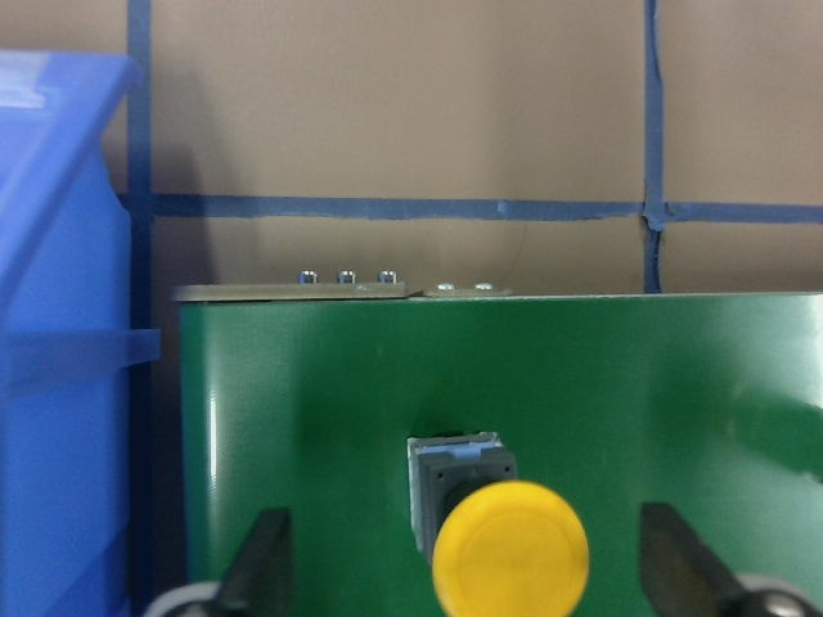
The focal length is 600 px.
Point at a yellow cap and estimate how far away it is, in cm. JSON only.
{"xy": [509, 549], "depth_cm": 14.8}
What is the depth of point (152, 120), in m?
0.27
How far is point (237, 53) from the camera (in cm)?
27.1
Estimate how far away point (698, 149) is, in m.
0.30
